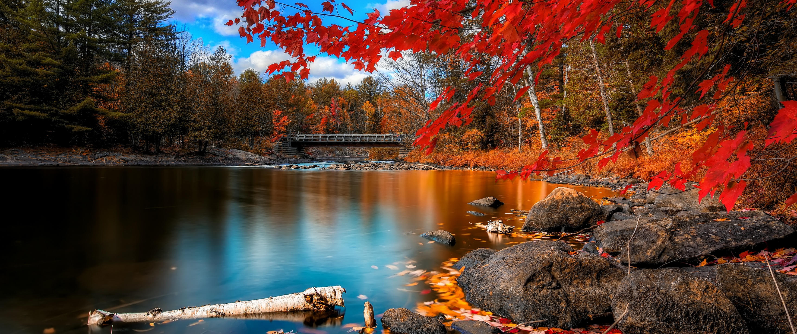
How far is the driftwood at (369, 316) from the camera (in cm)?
353.7
